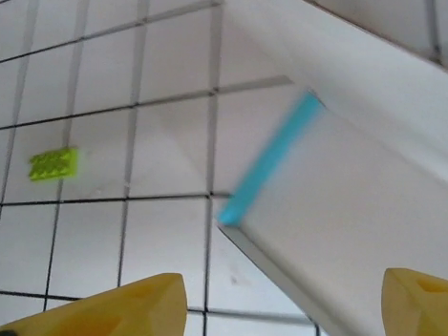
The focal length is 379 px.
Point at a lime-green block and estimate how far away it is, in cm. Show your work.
Location: (53, 164)
Edges: (52, 150), (55, 180)
Span in pixels = sqrt((55 - 52)**2 + (180 - 150)**2) = 30 px
Physical span ~ 3.4 cm
Depth = focal length * physical span / span in pixels = 379 * 3.4 / 30 = 43.0 cm
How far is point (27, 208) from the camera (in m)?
0.438
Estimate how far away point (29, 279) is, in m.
0.412
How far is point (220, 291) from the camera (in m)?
0.320
